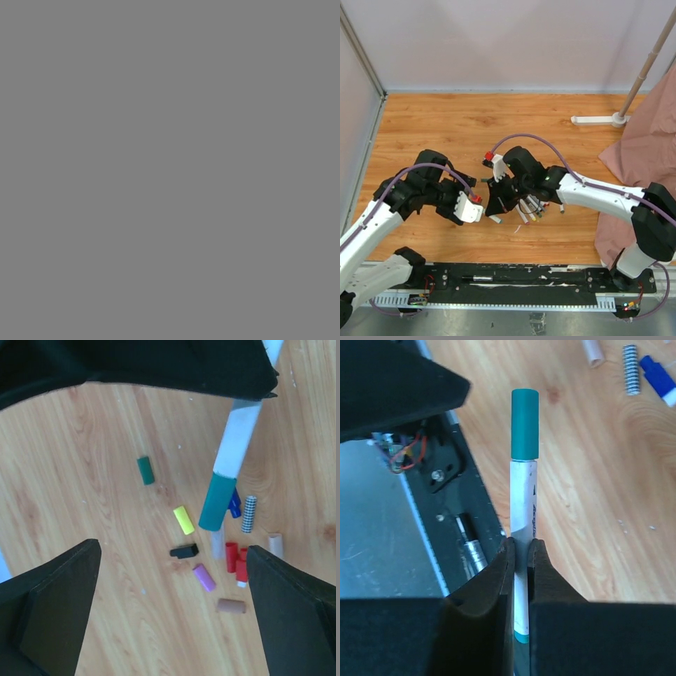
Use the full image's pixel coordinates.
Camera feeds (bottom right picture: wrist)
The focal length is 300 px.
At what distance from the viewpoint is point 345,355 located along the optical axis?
128 millimetres

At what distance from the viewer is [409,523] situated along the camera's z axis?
1.378ft

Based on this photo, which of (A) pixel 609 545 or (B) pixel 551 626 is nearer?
(B) pixel 551 626

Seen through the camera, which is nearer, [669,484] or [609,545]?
[669,484]

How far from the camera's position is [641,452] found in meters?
0.223

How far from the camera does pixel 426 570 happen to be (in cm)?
40.6

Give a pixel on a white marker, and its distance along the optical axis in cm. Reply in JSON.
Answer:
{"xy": [522, 501], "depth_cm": 13.7}

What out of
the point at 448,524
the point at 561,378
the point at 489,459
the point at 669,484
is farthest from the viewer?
the point at 448,524

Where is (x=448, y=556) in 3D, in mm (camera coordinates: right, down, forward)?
(-71, 59, 375)

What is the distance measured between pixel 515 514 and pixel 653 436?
143 mm

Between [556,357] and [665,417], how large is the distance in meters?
0.112

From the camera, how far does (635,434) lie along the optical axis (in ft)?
0.736

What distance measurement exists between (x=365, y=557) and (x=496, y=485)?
0.305m

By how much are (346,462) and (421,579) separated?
0.815ft

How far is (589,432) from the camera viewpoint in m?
0.249

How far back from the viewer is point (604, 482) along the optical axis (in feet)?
0.799

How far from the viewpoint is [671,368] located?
0.669 ft

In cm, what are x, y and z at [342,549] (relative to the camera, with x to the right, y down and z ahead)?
(-28.7, 7.3, 55.5)
